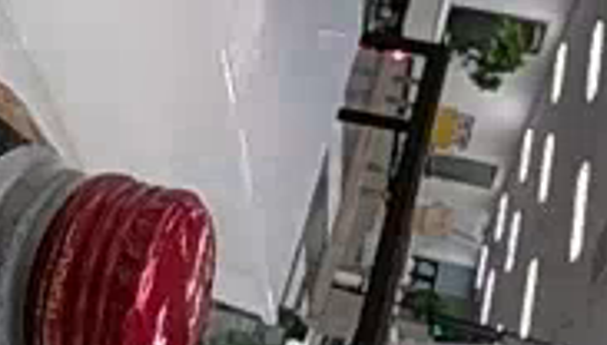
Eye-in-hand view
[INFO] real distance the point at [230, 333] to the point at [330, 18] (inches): 10
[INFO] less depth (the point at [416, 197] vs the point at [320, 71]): point at [320, 71]
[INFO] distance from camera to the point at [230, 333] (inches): 21
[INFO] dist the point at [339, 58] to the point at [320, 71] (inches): 1
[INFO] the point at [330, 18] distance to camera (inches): 23
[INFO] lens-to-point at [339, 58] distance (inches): 24
